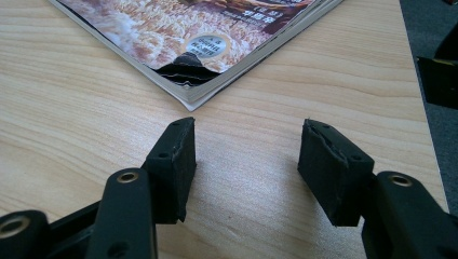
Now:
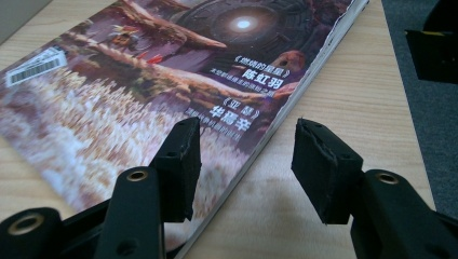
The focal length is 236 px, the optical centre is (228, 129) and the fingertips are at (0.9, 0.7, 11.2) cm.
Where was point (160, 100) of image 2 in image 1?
[201, 5]
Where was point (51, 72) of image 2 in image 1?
out of view
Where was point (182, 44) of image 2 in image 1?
out of view
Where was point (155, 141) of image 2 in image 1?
[196, 25]
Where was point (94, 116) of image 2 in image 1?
[147, 9]
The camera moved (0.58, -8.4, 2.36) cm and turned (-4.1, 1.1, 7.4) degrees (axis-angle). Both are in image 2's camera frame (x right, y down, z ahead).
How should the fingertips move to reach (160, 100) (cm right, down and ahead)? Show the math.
Match in image 1: (201, 5)
Lens distortion: small
Corrected for the turn = (201, 5) rotated by (4.1, -1.1, -7.4) degrees = (178, -13)
Disparity in y = -13 - 100 = -113 px
Pixels from centre = -13 - 129 = -142 px
Depth = (focal length × move down - pixels from centre × move ahead) / disparity = (236 × (-8.4) - (-142) × 2.36) / (-113) = (-1982.4 - (-335.12)) / (-113) = -1647.28 / (-113) = 14.6 cm
Right of the camera = (x - centre x) × depth / focal length = (160 - 228) × 14.6 / 236 = -4.2 cm
Down from the camera = (y - centre y) × depth / focal length = (100 - 129) × 14.6 / 236 = -1.8 cm
Offset = (right, down, depth) - fingertips = (-4.2, -1.8, 14.6) - (0.9, 0.7, 11.2) = (-5.1, -2.5, 3.4) cm
Between the fingers? no
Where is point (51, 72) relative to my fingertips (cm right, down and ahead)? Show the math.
Match in image 1: out of view, so can't triangulate
Depth by eye ≈ 16.3 cm
Right of the camera ≈ -12.4 cm
Down from the camera ≈ -4.0 cm
Offset = (right, down, depth) - fingertips = (-12.4, -4.0, 16.3) - (0.9, 0.7, 11.2) = (-13.3, -4.7, 5.1) cm
Between the fingers? no
